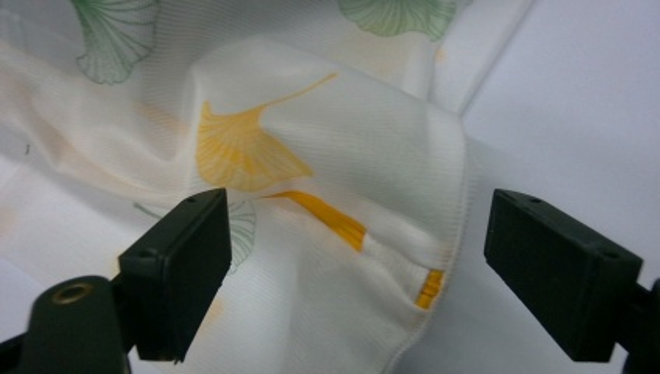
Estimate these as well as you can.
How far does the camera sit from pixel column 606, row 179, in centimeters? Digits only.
14

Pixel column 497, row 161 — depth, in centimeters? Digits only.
15

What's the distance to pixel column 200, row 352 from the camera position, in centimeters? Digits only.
14

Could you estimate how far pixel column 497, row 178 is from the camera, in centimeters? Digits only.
14

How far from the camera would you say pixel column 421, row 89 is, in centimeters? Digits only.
15

